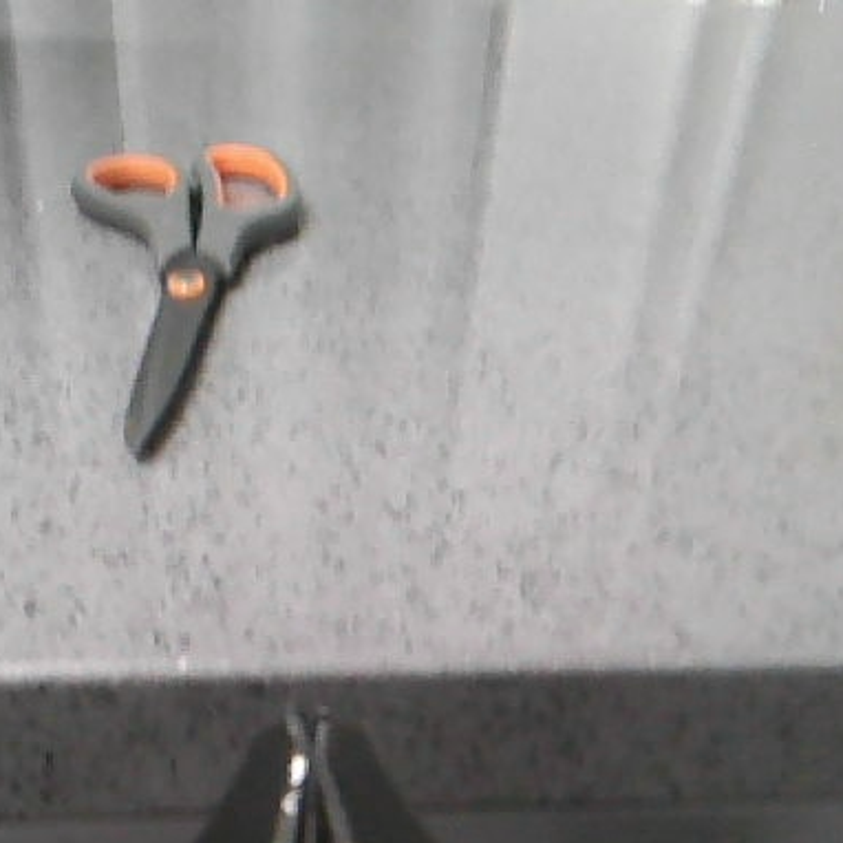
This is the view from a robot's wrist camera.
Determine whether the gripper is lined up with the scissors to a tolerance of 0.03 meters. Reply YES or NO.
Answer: NO
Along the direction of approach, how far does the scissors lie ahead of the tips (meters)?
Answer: 0.264
